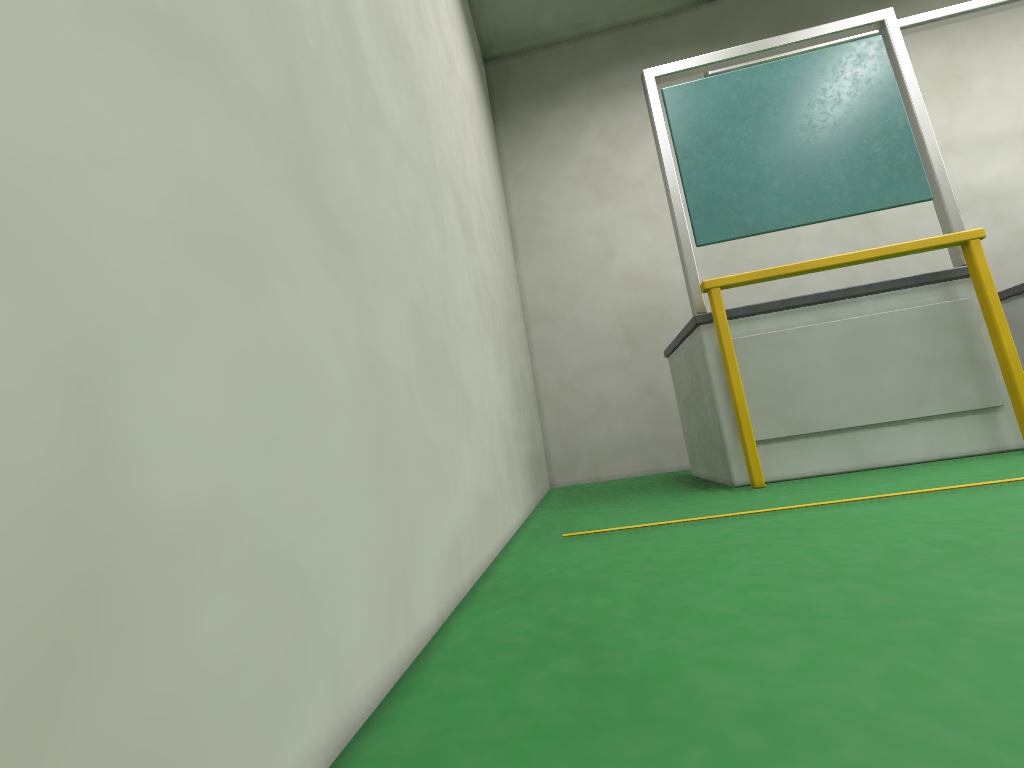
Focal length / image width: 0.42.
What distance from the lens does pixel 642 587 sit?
911 mm

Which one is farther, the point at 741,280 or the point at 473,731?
the point at 741,280

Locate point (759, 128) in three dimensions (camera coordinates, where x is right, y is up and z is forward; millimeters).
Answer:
(1272, 1313, 2335)

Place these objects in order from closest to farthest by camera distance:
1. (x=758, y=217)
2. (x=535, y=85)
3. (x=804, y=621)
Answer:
1. (x=804, y=621)
2. (x=758, y=217)
3. (x=535, y=85)

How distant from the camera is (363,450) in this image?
67.6 centimetres

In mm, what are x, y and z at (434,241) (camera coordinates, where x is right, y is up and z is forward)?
(-223, 410, 1306)

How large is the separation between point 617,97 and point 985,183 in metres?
2.940

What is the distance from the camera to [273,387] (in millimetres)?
497

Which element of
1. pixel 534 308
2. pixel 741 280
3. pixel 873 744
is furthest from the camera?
pixel 534 308

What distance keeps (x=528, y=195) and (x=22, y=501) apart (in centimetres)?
421.1

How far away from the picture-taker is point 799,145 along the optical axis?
229.2 cm

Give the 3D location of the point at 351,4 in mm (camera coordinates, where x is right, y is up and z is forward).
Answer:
(-336, 794, 951)

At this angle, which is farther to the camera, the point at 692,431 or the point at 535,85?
the point at 535,85

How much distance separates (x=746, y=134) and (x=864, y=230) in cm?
200.7

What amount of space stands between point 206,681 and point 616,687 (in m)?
0.439

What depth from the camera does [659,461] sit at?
3589 mm

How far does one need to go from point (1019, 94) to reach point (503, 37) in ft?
13.661

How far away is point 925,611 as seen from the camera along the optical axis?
0.632 metres

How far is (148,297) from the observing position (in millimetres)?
364

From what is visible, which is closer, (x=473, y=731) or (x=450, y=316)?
(x=473, y=731)

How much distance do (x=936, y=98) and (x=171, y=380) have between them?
5420 mm

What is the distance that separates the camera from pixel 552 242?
397.1 centimetres

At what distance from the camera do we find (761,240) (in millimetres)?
3698
